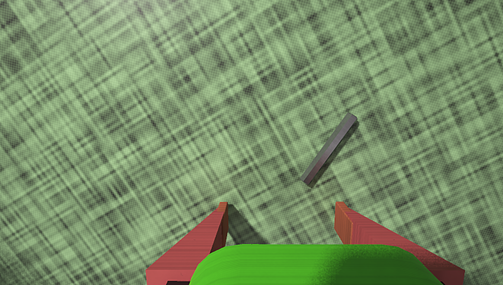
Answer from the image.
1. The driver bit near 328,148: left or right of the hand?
Right.
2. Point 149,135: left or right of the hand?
Left.
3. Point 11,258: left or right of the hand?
Left.
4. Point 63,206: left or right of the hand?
Left.
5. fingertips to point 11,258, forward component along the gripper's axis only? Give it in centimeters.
0.6 centimeters.
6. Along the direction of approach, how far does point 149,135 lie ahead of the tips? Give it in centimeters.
0.5 centimeters.
